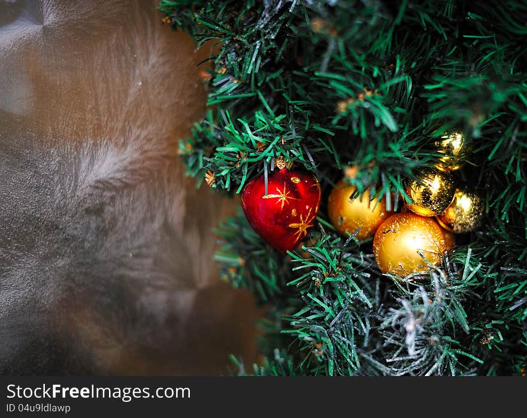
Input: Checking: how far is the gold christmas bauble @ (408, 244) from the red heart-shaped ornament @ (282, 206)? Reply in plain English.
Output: I get 97 mm.
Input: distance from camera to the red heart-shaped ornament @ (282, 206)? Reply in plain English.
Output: Roughly 454 mm.
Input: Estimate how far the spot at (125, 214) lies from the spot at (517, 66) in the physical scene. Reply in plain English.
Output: Roughly 324 mm in a straight line.
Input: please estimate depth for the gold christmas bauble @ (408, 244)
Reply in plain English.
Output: Roughly 450 mm from the viewpoint.
